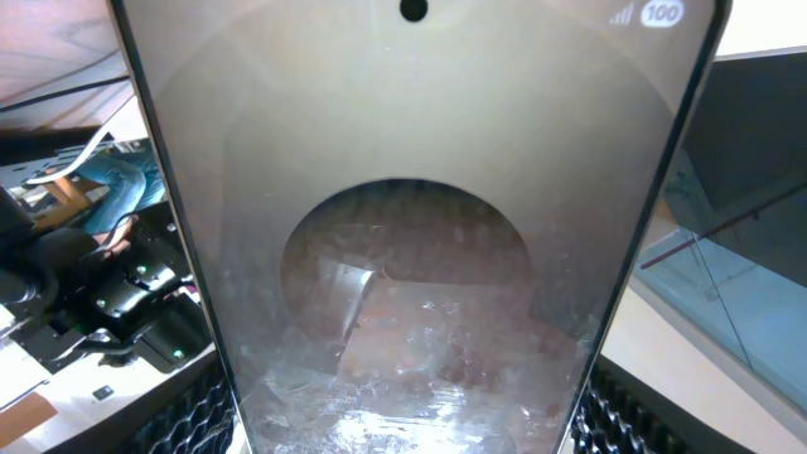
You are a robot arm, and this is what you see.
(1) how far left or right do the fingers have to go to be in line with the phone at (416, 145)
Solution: Right: 0.1 in.
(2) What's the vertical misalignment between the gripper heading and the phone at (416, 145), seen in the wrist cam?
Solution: Up: 2.2 in.
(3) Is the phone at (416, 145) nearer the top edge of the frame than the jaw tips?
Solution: Yes.
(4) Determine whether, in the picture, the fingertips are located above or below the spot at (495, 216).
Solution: Below.
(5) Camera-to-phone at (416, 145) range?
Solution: 2.6 in.
